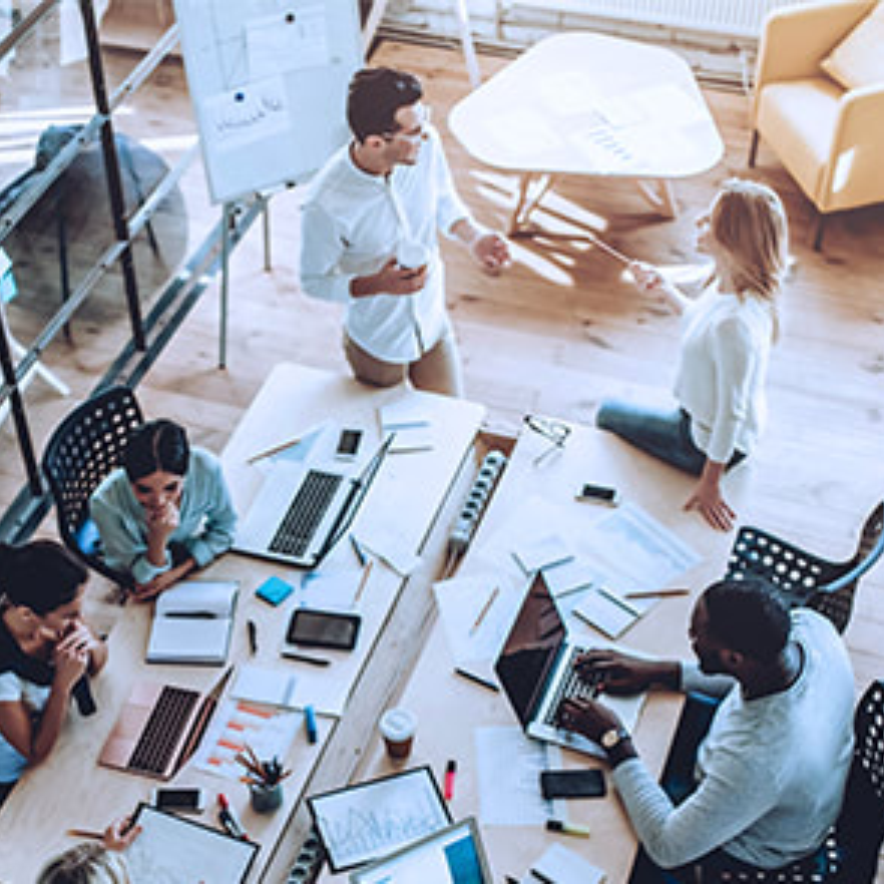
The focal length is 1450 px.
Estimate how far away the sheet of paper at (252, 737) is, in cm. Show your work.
Edges: (190, 764), (300, 716)
True size across the view ~ 30.3 cm
Apparent size = sqrt((300 - 190)**2 + (764 - 716)**2) = 120 px
Depth = focal length * true size / apparent size = 1450 * 30.3 / 120 = 366.1 cm
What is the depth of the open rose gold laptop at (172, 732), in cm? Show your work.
Edges: (98, 764), (229, 672)
True size across the view ~ 40.1 cm
Apparent size = sqrt((229 - 98)**2 + (764 - 672)**2) = 160 px
Depth = focal length * true size / apparent size = 1450 * 40.1 / 160 = 363.4 cm
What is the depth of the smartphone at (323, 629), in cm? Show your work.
Edges: (288, 625), (359, 633)
True size across the view ~ 19.3 cm
Apparent size = sqrt((359 - 288)**2 + (633 - 625)**2) = 71 px
Depth = focal length * true size / apparent size = 1450 * 19.3 / 71 = 394.2 cm
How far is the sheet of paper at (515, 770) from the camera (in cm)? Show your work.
Edges: (513, 725), (513, 826)
True size across the view ~ 24.5 cm
Apparent size = 826 - 725 = 101 px
Depth = focal length * true size / apparent size = 1450 * 24.5 / 101 = 351.7 cm
